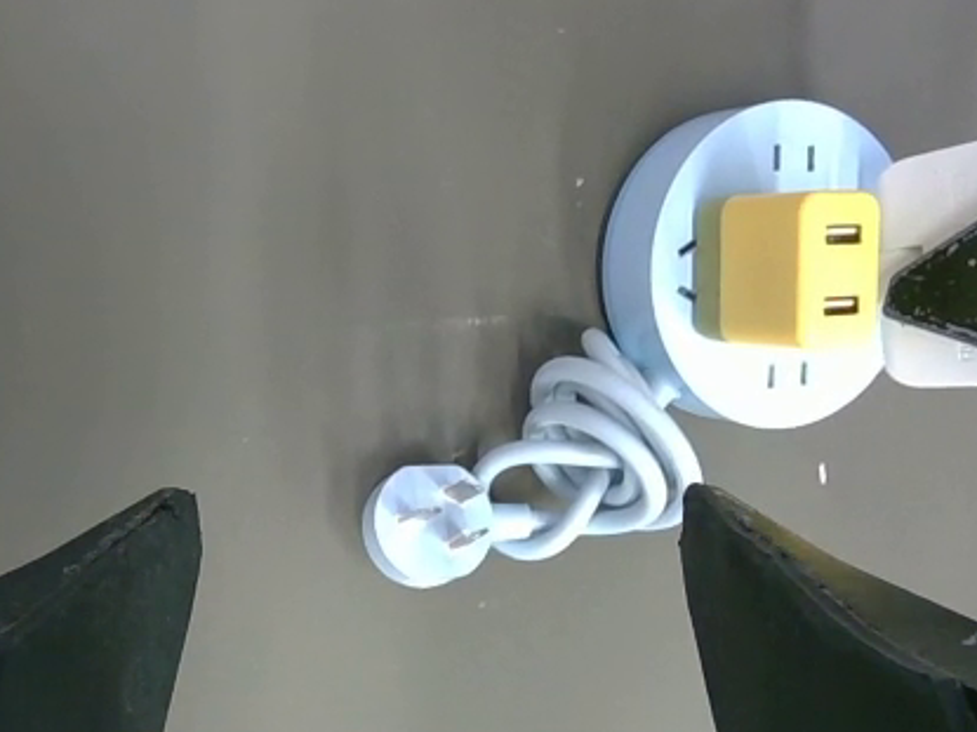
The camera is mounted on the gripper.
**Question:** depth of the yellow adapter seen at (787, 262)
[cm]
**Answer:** 23.1 cm

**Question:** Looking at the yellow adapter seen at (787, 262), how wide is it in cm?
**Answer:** 4.8 cm

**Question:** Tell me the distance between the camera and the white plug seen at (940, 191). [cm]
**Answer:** 24.6 cm

